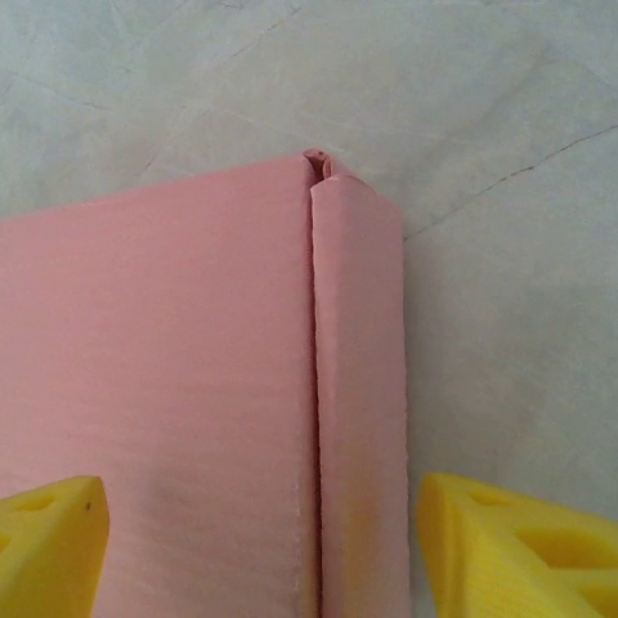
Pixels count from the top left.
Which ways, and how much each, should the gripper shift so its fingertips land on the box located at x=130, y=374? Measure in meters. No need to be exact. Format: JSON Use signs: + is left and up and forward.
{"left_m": 0.03, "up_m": 0.01, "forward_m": 0.03}

